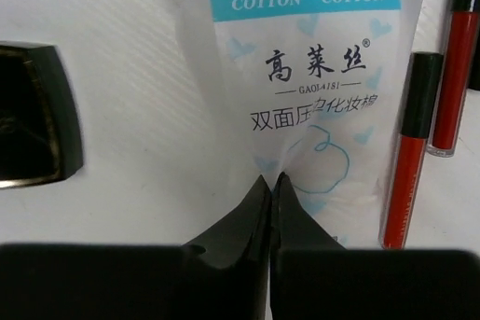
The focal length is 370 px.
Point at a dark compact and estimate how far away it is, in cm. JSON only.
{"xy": [29, 114], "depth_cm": 15.9}
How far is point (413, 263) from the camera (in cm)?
3.3
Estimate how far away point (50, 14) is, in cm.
16.2
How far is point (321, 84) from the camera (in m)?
0.142
